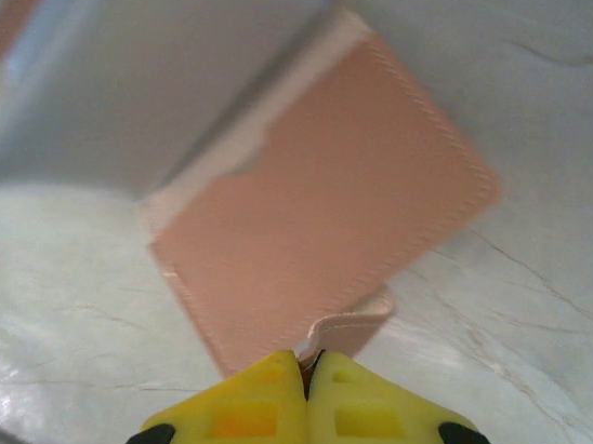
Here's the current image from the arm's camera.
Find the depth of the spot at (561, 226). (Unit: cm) 12.9 centimeters
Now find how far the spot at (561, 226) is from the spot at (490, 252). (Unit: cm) 2.2 centimeters
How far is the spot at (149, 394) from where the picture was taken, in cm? 19.1 centimeters
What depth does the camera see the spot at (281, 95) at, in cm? 13.8 centimeters
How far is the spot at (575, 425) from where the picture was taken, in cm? 14.2 centimeters
